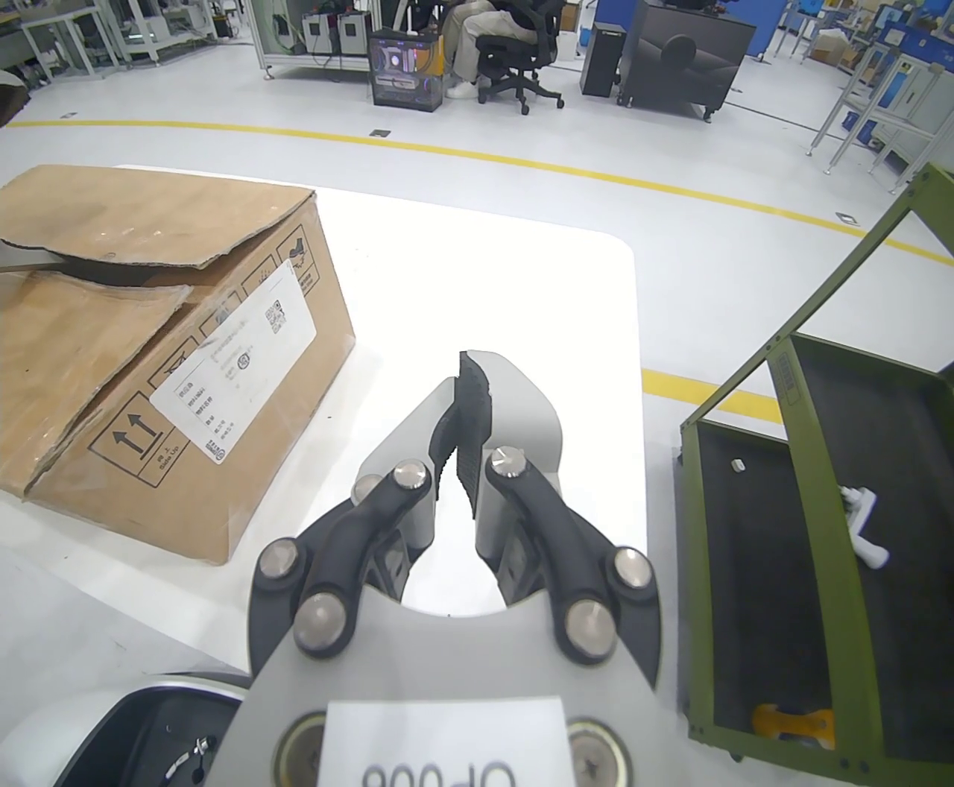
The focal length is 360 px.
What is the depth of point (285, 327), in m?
0.27
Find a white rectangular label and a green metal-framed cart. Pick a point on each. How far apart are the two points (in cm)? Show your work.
White rectangular label: pixel (235, 358), depth ≈ 23.3 cm
Green metal-framed cart: pixel (809, 485), depth ≈ 49.5 cm
Offset in the image plane ≈ 68.6 cm
Depth offset = 49.5 - 23.3 = 26.2 cm
Straight-line distance = sqrt(offset in the image plane^2 + depth offset^2) = sqrt(68.6^2 + 26.2^2) = 73.4 cm
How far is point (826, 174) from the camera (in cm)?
224.8
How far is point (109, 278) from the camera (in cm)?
19.5
